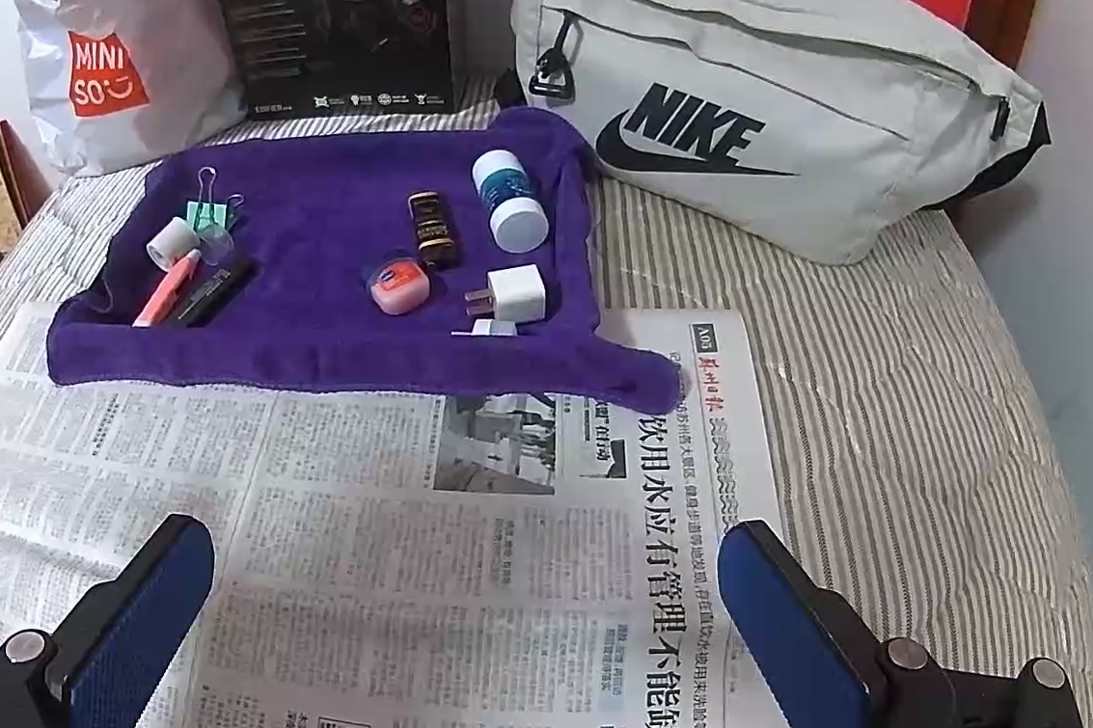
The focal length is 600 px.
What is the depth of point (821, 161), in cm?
31.9
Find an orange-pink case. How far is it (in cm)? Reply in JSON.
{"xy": [397, 284], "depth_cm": 34.9}
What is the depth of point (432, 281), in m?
0.37
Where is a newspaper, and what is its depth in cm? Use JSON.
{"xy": [359, 612], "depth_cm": 24.7}
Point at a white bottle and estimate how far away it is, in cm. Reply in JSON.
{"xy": [507, 200], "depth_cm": 37.1}
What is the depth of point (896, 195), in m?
0.31
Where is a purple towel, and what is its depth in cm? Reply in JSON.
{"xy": [301, 352], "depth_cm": 31.2}
